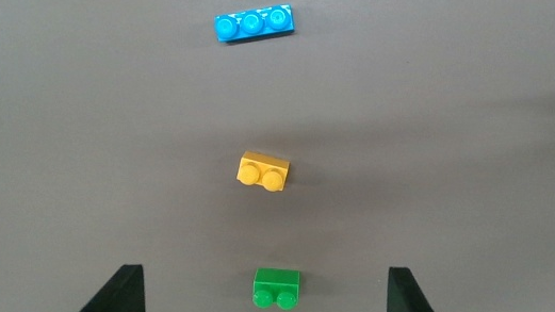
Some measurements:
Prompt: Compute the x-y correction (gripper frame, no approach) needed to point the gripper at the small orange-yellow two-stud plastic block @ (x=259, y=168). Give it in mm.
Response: left 35 / down 33

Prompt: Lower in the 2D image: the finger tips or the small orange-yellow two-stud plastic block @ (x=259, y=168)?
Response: The finger tips

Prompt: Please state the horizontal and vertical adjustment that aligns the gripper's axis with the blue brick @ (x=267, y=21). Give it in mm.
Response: left 22 / up 149

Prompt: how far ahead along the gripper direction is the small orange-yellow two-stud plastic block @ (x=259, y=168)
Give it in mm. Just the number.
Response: 367

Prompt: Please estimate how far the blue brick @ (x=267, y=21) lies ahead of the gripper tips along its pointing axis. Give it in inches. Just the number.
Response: 13.5

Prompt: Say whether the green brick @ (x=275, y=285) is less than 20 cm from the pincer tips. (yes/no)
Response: No

